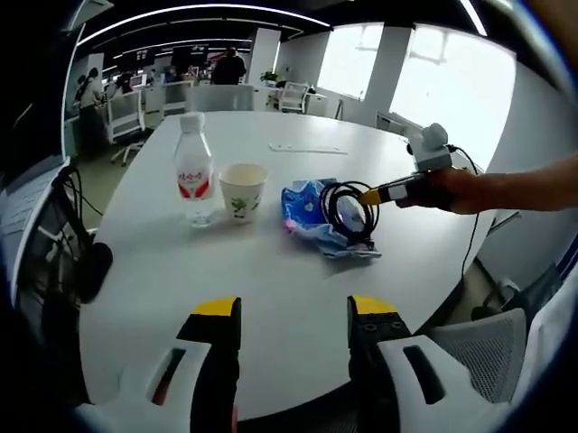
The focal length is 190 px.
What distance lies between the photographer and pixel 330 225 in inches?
10.80

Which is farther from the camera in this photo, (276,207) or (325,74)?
(325,74)

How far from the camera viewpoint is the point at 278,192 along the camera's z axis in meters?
0.393

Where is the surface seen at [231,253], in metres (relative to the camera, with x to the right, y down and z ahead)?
(-0.090, 0.055, 0.257)

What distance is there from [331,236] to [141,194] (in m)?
0.386

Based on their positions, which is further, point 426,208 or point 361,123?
point 361,123

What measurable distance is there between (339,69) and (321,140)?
3855 millimetres

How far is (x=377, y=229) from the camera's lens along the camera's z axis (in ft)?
1.193

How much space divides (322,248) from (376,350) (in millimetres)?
225

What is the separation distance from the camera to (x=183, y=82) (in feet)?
5.060

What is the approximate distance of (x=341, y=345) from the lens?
18.3 cm

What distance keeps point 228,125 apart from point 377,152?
0.679 m

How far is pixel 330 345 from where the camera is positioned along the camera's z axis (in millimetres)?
182

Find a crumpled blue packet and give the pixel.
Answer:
(317, 221)

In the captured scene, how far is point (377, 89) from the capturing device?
8.168ft

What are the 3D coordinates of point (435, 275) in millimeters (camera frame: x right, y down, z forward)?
(280, 120, 290)

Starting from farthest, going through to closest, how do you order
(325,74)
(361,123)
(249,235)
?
(325,74) > (361,123) > (249,235)

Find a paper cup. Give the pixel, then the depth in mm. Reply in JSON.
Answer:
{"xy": [242, 189], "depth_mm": 256}

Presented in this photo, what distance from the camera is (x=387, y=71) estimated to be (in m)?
2.177

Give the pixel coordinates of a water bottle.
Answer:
[193, 170]
